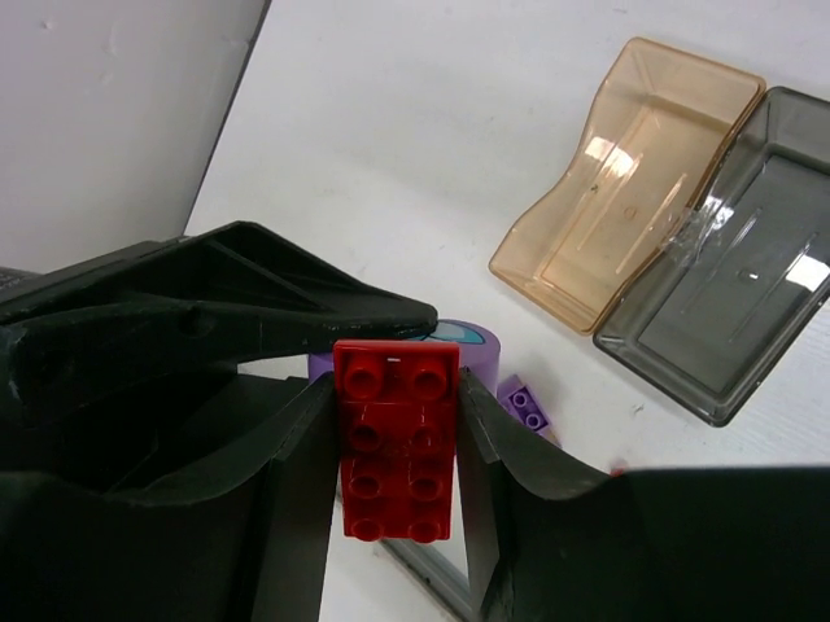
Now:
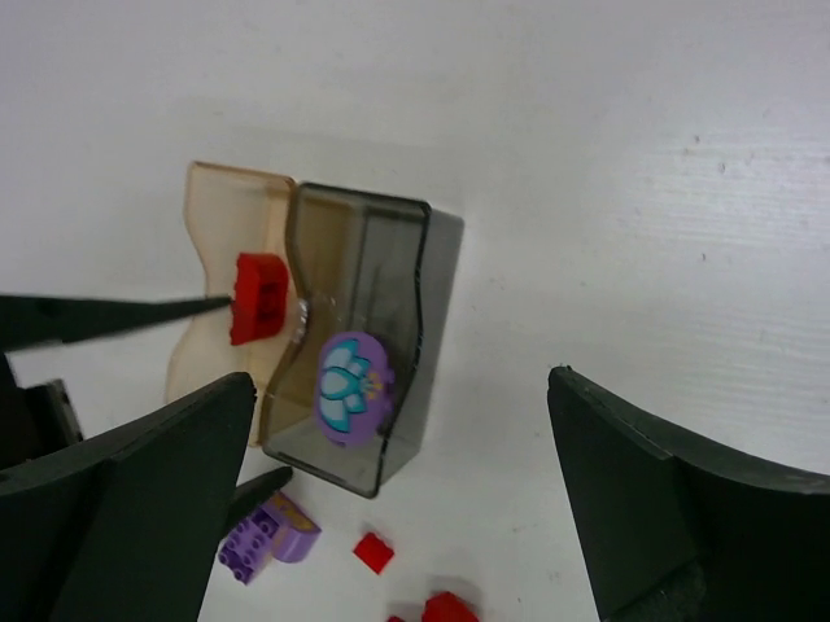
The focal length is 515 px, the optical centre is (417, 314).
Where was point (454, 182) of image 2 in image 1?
out of view
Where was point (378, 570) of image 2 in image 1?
hidden
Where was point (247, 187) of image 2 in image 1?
[638, 88]
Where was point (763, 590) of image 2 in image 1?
on the gripper
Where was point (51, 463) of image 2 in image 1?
on the gripper
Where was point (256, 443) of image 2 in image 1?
[584, 331]
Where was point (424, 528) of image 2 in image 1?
hidden
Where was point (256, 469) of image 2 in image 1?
[510, 366]
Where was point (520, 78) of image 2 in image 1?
out of view
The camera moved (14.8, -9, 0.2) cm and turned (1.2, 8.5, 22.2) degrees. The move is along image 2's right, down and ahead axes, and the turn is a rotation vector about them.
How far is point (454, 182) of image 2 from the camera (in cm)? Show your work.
Match in image 1: out of view, so can't triangulate
Estimated depth ~ 30.5 cm
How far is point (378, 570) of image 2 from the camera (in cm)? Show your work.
Match in image 1: hidden, so can't triangulate
Estimated depth ~ 33.4 cm
